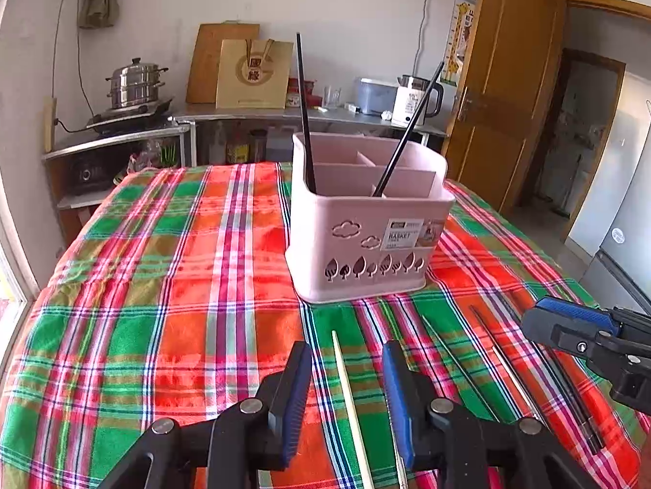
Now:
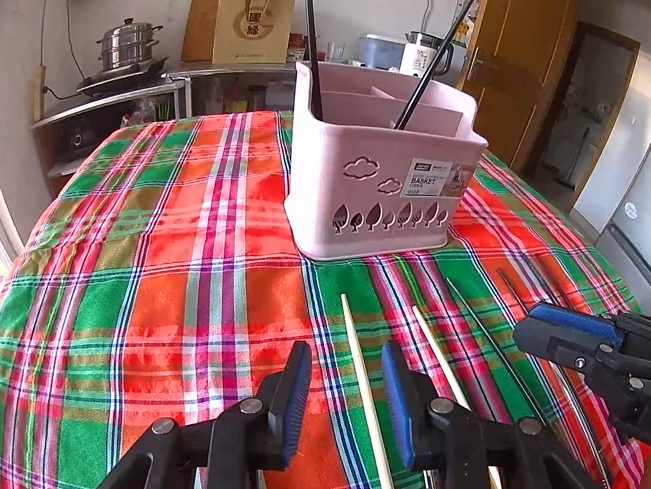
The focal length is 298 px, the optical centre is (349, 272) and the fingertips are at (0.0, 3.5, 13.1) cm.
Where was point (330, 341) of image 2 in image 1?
[323, 368]
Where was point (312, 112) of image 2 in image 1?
[306, 184]
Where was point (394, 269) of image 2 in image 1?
[377, 310]
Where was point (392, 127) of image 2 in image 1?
[372, 192]
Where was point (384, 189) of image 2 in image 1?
[366, 245]
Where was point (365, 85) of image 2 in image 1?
[352, 152]
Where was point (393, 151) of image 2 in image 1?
[373, 214]
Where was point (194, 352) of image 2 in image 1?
[214, 375]
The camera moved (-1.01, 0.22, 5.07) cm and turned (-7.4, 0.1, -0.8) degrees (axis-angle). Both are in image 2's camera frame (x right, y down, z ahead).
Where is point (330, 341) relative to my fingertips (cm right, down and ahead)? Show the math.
In image 1: (323, 368)
Lens distortion: too large to triangulate
Estimated depth ≈ 18.6 cm
Right of the camera = (x − centre x) × depth / focal length = (330 − 349) × 18.6 / 298 = -1.2 cm
Down from the camera = (y − centre y) × depth / focal length = (341 − 272) × 18.6 / 298 = 4.3 cm
From the fingertips = (right, down, depth) − fingertips = (-1.2, 4.3, 18.6) − (0.0, 3.5, 13.1) = (-1.2, 0.8, 5.5) cm
Would the fingertips close on that exact spot? no
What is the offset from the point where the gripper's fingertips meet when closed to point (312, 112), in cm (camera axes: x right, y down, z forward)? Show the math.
In image 1: (306, 184)
Lens distortion: too large to triangulate
Estimated depth ≈ 18.9 cm
Right of the camera ≈ -2.6 cm
Down from the camera ≈ -11.3 cm
From the fingertips = (right, down, depth) − fingertips = (-2.6, -11.3, 18.9) − (0.0, 3.5, 13.1) = (-2.6, -14.8, 5.8) cm
Would the fingertips close on that exact spot? no
